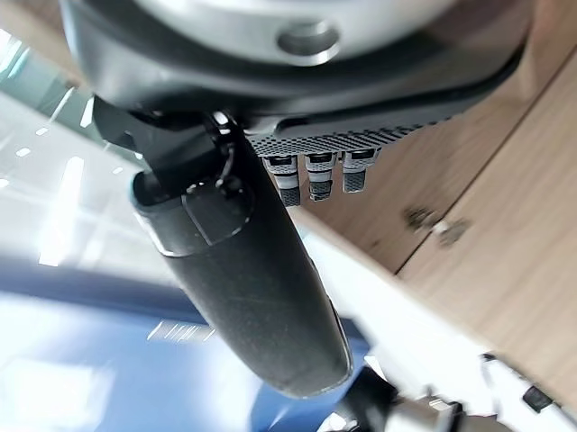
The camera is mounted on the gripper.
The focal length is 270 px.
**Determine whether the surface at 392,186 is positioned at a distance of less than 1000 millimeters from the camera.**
yep

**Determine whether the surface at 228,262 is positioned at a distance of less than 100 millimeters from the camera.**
yep

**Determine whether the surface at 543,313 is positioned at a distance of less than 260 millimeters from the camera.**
nope

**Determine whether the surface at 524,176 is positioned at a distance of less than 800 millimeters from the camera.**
yep

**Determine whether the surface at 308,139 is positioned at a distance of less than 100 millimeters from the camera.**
yep

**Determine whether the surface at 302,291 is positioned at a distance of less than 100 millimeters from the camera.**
yep

